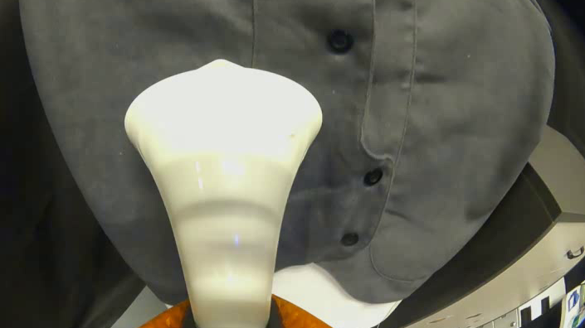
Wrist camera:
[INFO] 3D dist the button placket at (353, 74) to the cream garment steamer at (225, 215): 12.7 cm.
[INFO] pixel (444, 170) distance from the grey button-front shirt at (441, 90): 7.5 cm.
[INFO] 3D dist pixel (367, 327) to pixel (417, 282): 14.5 cm.
